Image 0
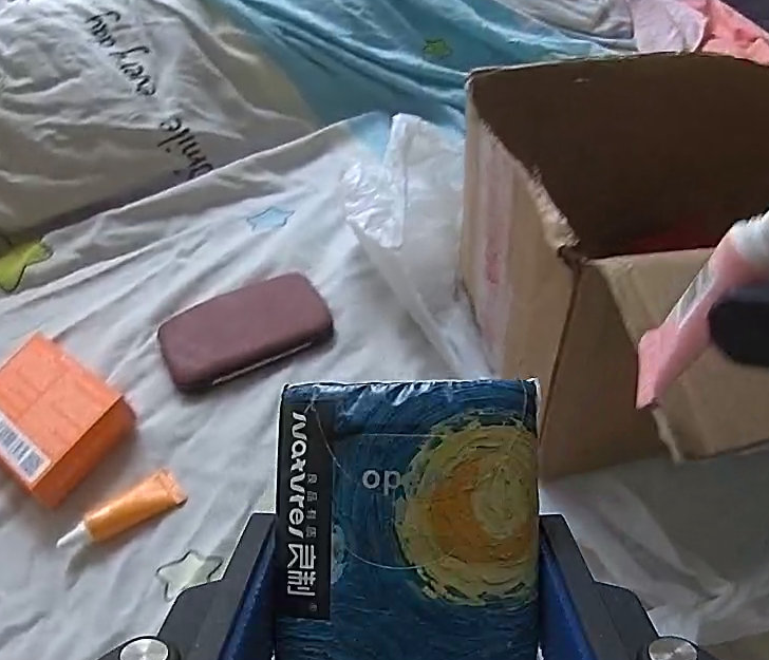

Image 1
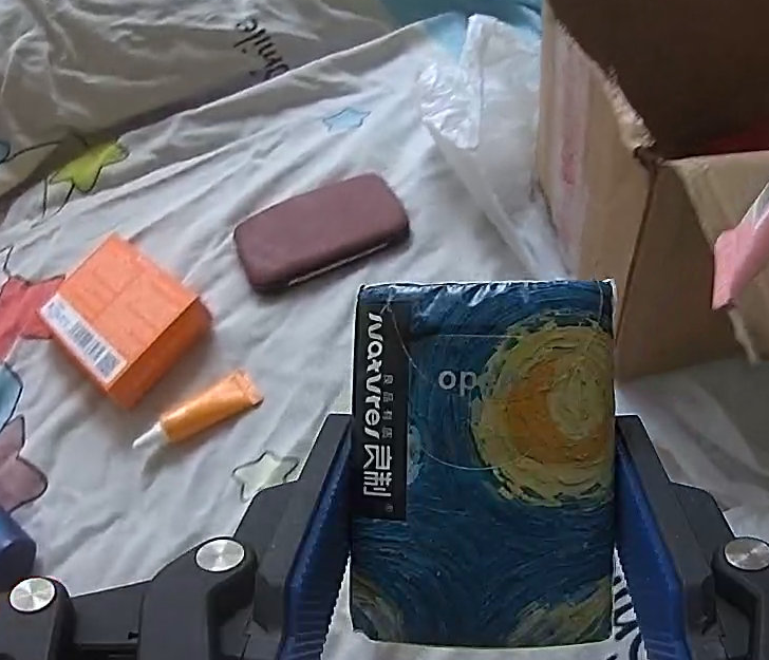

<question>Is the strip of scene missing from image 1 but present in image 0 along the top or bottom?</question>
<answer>top</answer>
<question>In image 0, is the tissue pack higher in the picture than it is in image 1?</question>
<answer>no</answer>
